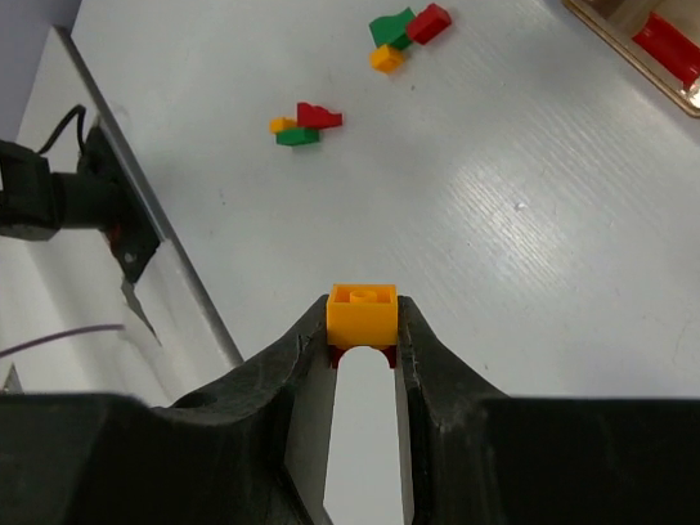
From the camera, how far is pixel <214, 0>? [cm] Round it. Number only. 47
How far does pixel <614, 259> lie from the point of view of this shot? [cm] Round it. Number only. 25
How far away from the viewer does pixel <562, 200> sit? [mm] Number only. 267
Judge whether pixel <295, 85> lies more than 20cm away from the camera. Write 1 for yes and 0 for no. 1
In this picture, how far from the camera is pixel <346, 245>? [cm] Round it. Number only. 37
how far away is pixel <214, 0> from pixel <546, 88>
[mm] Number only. 339
